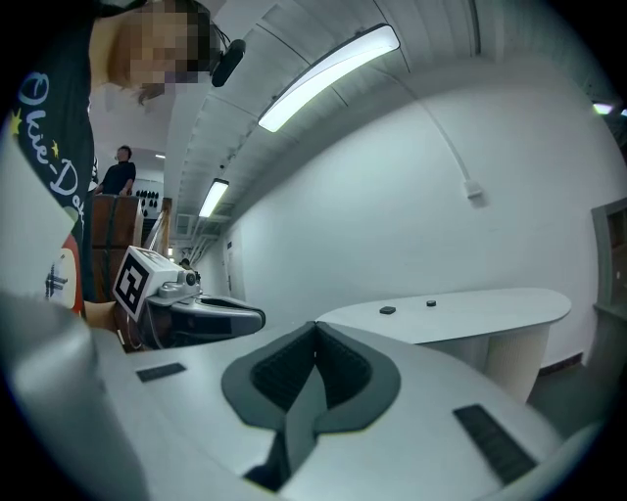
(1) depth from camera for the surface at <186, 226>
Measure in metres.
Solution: ~3.118 metres.
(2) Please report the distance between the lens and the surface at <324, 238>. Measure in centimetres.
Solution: ~138.1 centimetres.
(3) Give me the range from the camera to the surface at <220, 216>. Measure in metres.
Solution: ~2.878 metres.
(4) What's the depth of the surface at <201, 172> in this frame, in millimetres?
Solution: ~1814 millimetres.
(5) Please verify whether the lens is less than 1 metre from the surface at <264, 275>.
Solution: No.
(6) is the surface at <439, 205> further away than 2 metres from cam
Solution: No.
